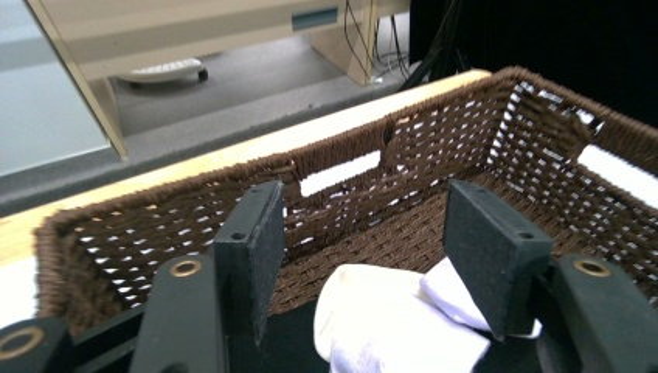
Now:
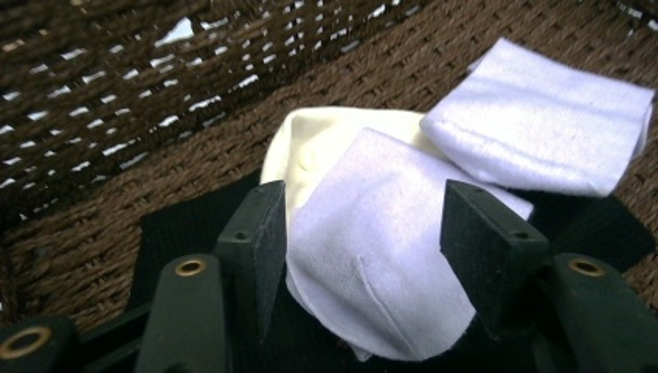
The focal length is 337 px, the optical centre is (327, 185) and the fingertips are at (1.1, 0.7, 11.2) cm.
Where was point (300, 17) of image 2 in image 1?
[346, 207]
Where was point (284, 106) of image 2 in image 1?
[330, 259]
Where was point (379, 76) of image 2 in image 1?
[393, 245]
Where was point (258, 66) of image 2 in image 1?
[316, 232]
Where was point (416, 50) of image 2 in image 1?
[419, 229]
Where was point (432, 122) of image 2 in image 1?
[427, 281]
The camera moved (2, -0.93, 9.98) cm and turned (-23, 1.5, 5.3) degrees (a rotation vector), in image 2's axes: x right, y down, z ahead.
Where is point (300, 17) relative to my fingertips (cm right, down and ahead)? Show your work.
Match in image 1: (346, 207)
Lens distortion: small
With the camera's turn undone = (346, 207) rotated by (23, -1.5, -5.3) degrees = (333, 66)
Parallax in y = 66 - 17 = 49 px
Pixels from centre = 66 - 185 = -119 px
Depth = (focal length * move down - pixels from centre * move ahead) / parallax = (337 * (-0.93) - (-119) * 9.98) / 49 = (-313.41 - (-1187.62)) / 49 = 874.21 / 49 = 17.8 cm
Right of the camera = (x - centre x) * depth / focal length = (300 - 327) * 17.8 / 337 = -1.4 cm
Down from the camera = (y - centre y) * depth / focal length = (17 - 185) * 17.8 / 337 = -8.9 cm
Offset = (right, down, depth) - fingertips = (-1.4, -8.9, 17.8) - (1.1, 0.7, 11.2) = (-2.5, -9.6, 6.6) cm
Would the fingertips close on that exact spot? no
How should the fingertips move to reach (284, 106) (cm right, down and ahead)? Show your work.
Match in image 1: (330, 259)
Lens distortion: small
With the camera's turn undone = (330, 259) rotated by (23, -1.5, -5.3) degrees = (322, 122)
Parallax in x = 322 - 284 = 38 px
Pixels from centre = 322 - 327 = -5 px
Depth = (focal length * move right - pixels from centre * move ahead) / parallax = (337 * 2 - (-5) * 9.98) / 38 = (674 - (-49.9)) / 38 = 723.9 / 38 = 19.1 cm
Right of the camera = (x - centre x) * depth / focal length = (284 - 327) * 19.1 / 337 = -2.4 cm
Down from the camera = (y - centre y) * depth / focal length = (106 - 185) * 19.1 / 337 = -4.5 cm
Offset = (right, down, depth) - fingertips = (-2.4, -4.5, 19.1) - (1.1, 0.7, 11.2) = (-3.5, -5.2, 7.9) cm
Would the fingertips close on that exact spot? no
